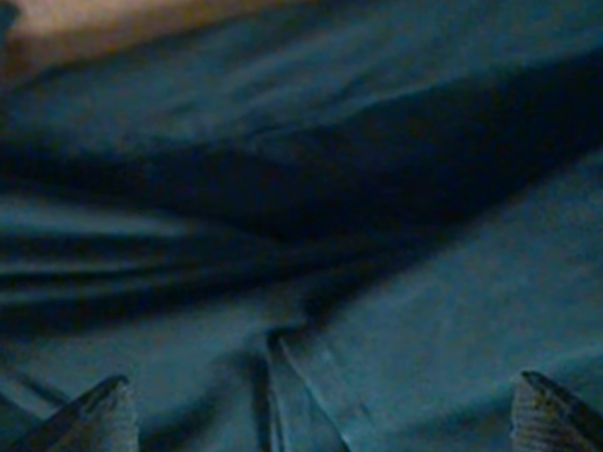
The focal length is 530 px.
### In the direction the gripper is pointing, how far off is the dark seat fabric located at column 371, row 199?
approx. 13.1 centimetres

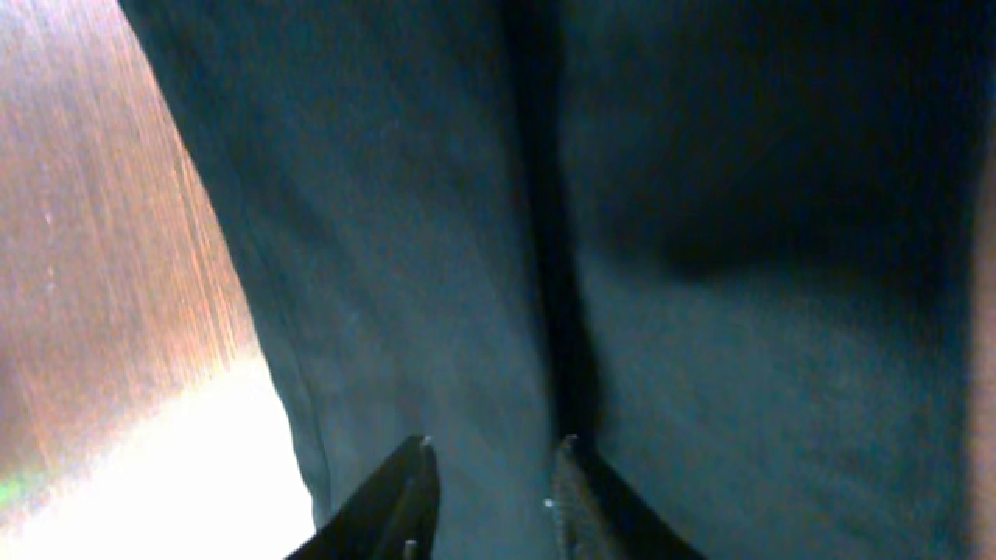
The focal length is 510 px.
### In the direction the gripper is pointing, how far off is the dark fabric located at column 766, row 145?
approx. 4.9 centimetres

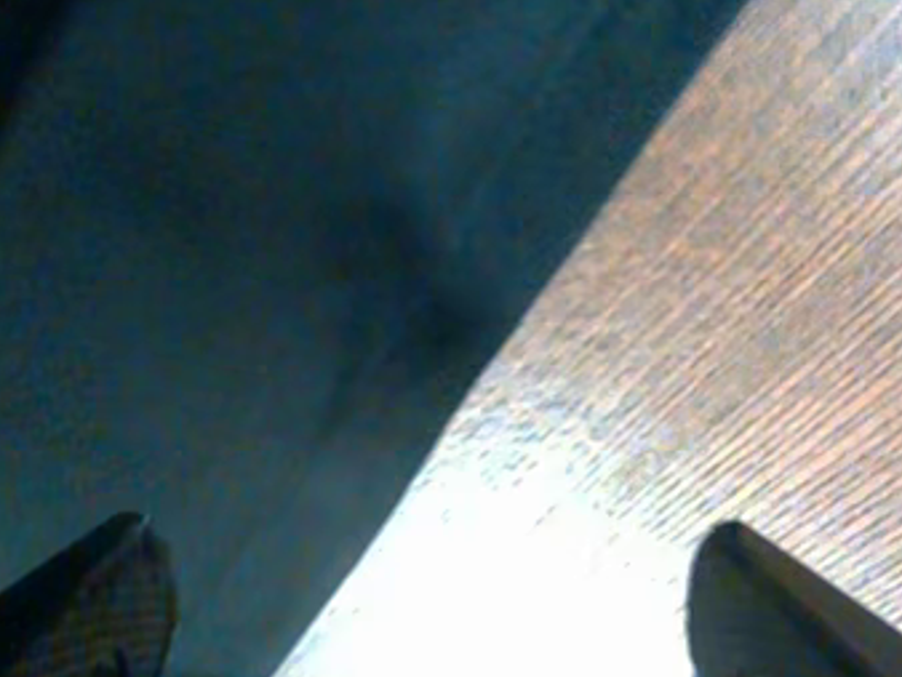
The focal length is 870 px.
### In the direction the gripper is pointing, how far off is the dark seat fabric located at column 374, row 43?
approx. 4.3 centimetres

